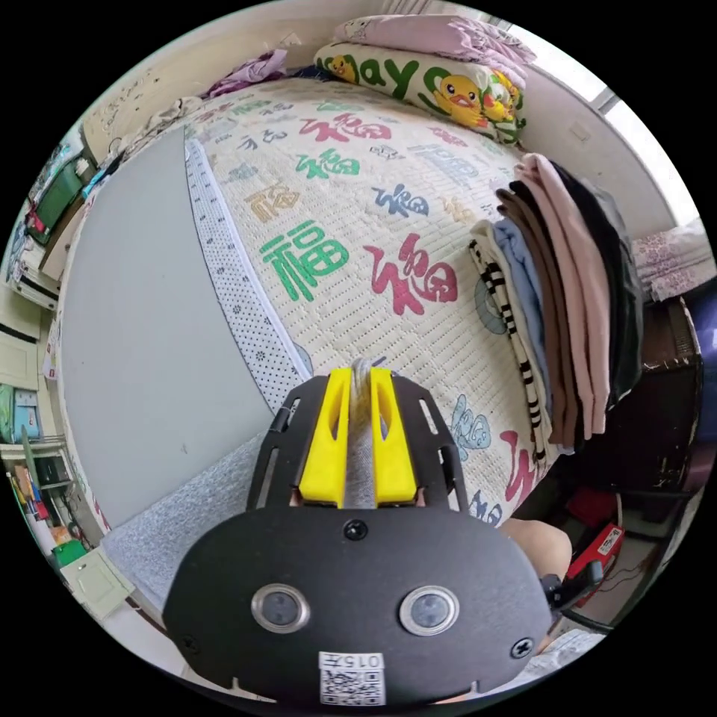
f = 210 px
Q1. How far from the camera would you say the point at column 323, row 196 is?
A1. 0.245 metres

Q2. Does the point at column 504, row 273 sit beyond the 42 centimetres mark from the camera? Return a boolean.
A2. false

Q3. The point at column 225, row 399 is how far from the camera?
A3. 0.178 metres

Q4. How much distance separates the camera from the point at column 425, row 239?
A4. 0.257 metres

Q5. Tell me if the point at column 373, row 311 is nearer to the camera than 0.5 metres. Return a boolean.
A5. true

